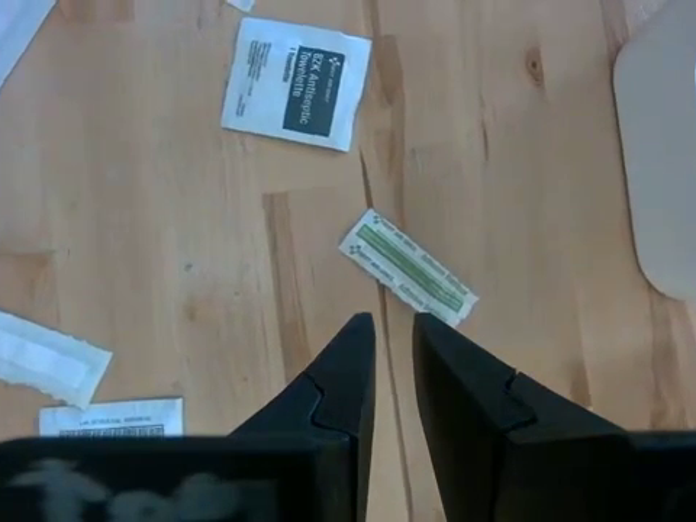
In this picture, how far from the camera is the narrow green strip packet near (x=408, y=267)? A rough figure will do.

About 20 centimeters.

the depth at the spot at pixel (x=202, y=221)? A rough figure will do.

About 20 centimeters.

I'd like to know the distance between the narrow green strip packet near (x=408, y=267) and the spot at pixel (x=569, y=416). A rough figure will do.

About 14 centimeters.

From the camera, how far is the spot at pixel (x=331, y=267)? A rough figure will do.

About 20 centimeters.

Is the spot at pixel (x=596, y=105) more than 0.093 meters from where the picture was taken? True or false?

True.

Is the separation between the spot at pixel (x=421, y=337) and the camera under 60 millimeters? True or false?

False.

